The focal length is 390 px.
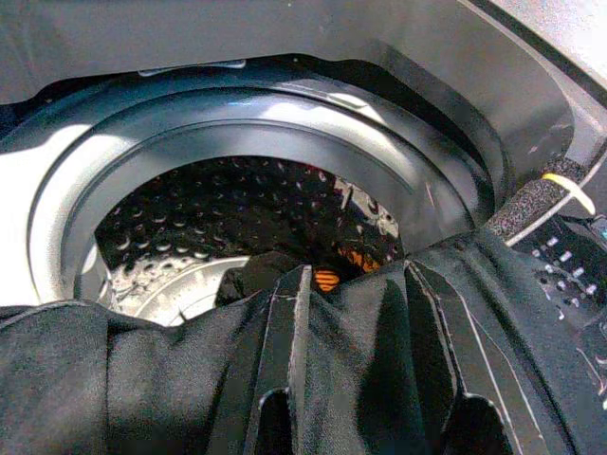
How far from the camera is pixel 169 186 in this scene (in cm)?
49.5

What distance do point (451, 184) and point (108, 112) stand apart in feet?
1.16

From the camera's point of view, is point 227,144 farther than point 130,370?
Yes

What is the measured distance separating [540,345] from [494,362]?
65 millimetres

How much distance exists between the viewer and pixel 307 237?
0.66 m

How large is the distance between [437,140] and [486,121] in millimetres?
89

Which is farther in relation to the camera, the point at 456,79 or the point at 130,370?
the point at 456,79

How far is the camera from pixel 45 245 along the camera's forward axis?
0.978ft

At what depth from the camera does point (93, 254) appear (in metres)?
0.41

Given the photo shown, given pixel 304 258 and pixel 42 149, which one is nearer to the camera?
pixel 42 149

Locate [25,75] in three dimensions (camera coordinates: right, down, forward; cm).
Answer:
(-20.2, -10.9, 27.3)

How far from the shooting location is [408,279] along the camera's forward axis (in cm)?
11.4

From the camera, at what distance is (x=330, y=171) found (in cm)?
49.4

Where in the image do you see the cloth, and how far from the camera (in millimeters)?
(313, 370), 103 millimeters

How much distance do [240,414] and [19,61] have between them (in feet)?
1.00

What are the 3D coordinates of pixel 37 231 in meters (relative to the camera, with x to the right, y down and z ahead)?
(-0.207, 0.003, 0.292)

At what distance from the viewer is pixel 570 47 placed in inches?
11.62

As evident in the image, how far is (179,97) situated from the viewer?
0.40 m
